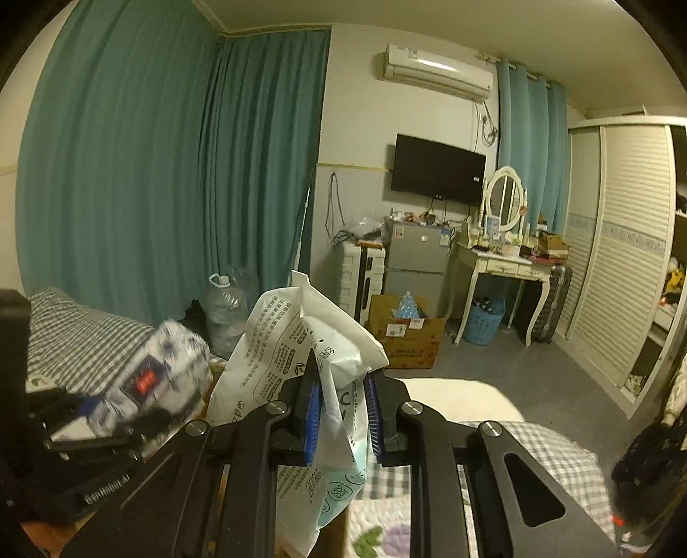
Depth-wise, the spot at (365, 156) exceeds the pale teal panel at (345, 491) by 1.7 metres.
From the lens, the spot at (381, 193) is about 1.9 metres away.
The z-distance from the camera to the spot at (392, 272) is 1.6 metres.
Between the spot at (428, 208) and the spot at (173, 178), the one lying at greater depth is the spot at (428, 208).
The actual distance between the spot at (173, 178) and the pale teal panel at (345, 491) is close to 1.9 metres.
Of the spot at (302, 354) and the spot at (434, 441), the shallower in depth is the spot at (434, 441).
